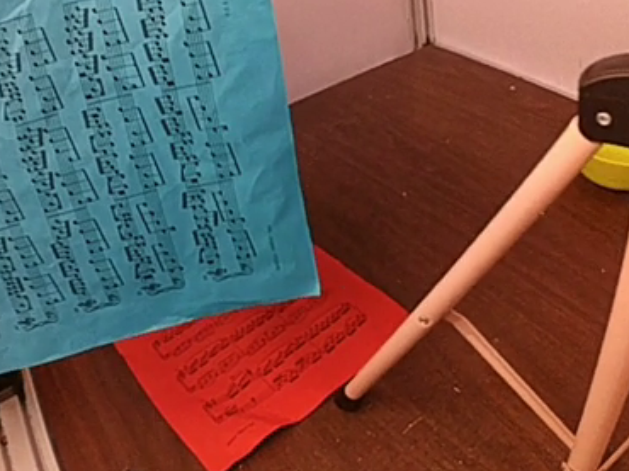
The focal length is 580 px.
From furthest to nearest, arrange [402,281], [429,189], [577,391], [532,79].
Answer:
[532,79], [429,189], [402,281], [577,391]

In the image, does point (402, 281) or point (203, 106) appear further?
point (402, 281)

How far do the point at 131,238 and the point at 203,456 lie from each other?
0.623ft

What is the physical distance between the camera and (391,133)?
2.280 ft

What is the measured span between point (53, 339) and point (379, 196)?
38.3 cm

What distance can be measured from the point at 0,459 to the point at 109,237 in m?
0.281

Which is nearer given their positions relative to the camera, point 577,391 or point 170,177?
point 170,177

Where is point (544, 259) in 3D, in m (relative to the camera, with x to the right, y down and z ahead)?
(0.205, 0.023, 0.488)

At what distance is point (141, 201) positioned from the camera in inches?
11.48

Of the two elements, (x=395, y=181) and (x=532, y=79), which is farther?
(x=532, y=79)

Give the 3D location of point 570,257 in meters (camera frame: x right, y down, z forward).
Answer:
(0.228, 0.022, 0.482)

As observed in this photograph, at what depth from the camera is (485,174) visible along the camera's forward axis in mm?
598

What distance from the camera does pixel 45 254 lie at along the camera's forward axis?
285 mm

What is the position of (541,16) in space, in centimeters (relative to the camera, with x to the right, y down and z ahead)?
(30.2, -29.5, 69.4)

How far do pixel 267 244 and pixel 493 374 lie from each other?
207 mm

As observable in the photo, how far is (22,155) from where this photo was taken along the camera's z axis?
0.261 meters

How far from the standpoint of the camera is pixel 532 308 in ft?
1.474

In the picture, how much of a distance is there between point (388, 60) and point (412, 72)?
6.3 cm

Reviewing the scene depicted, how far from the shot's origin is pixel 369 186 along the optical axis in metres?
0.618

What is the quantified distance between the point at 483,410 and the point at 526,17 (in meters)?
0.566

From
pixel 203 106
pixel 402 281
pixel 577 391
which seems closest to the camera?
pixel 203 106

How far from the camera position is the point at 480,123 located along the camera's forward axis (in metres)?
0.677

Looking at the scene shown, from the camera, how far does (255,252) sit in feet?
1.062
